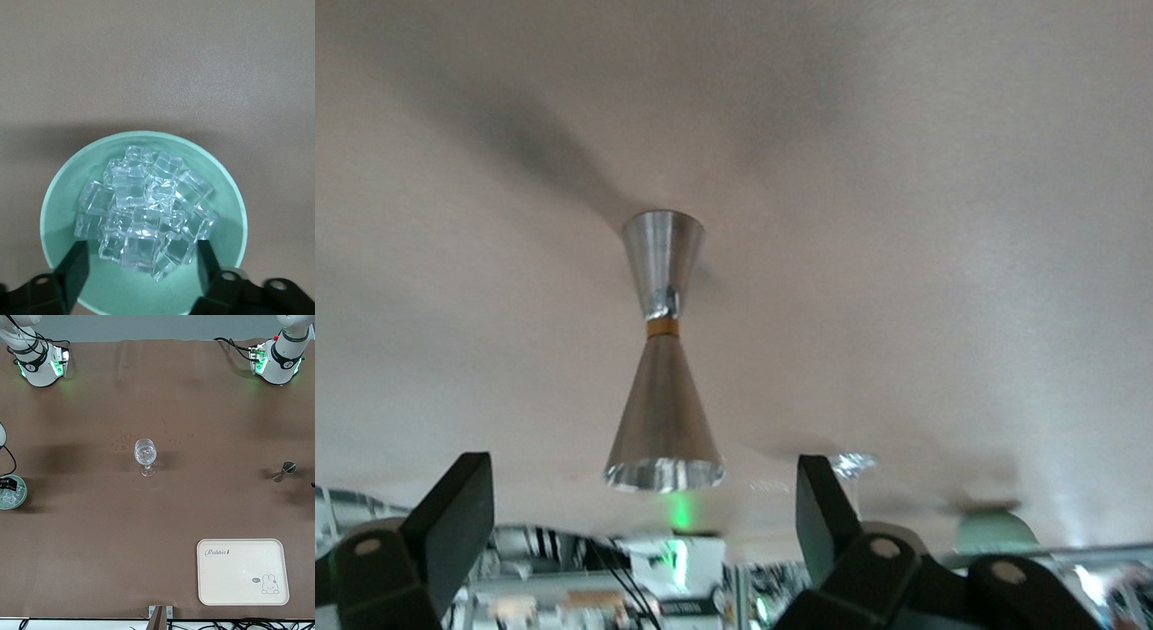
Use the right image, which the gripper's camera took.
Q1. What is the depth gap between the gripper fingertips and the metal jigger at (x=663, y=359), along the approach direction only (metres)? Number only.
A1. 0.08

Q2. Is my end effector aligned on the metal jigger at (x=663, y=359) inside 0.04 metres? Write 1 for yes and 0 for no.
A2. 1

